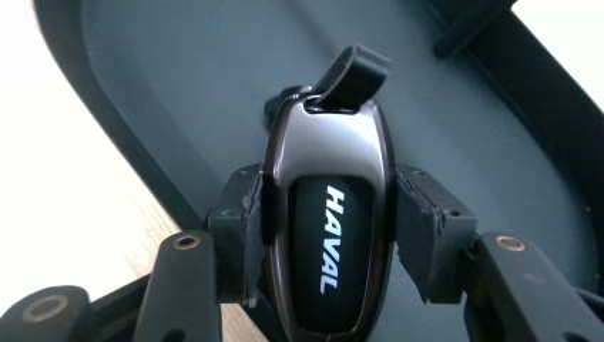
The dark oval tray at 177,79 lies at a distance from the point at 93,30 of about 4.5 cm.
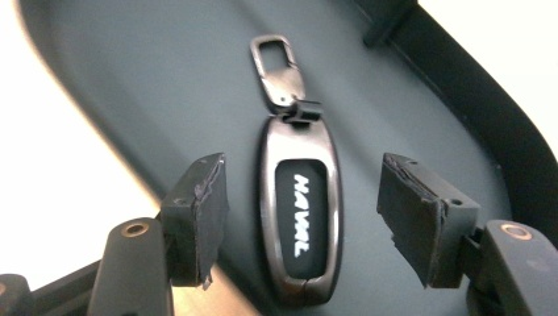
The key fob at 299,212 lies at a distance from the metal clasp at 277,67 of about 8.4 cm.
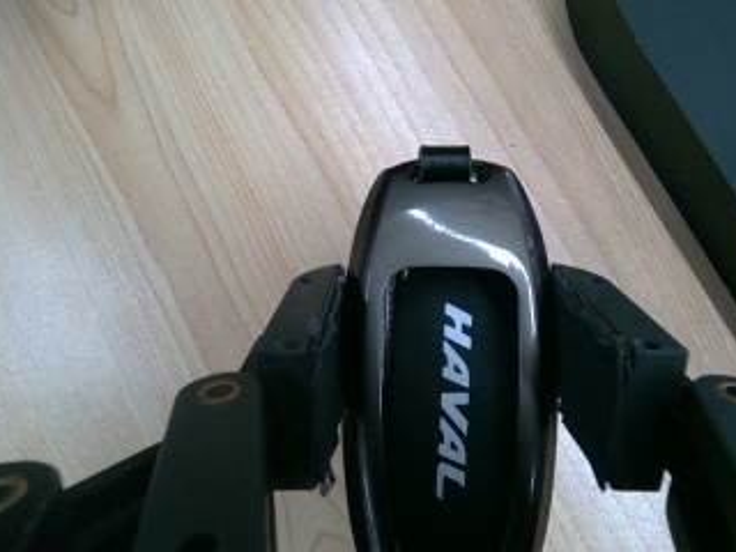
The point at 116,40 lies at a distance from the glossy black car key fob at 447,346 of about 18.1 cm.
